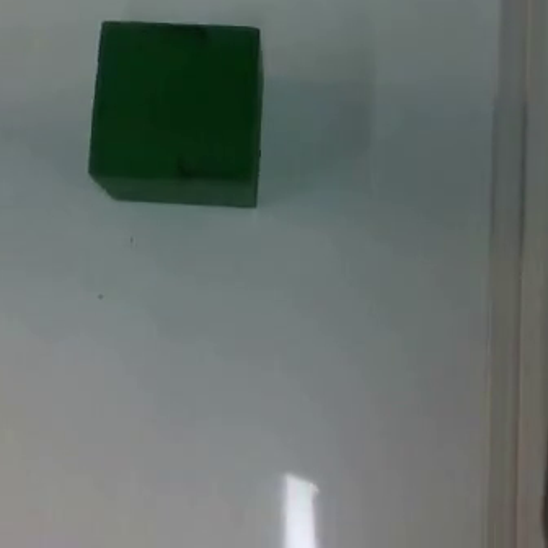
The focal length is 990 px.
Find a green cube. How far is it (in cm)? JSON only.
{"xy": [175, 131], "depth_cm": 28.8}
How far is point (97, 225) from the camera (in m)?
0.34
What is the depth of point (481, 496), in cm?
31.3
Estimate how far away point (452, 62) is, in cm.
34.3
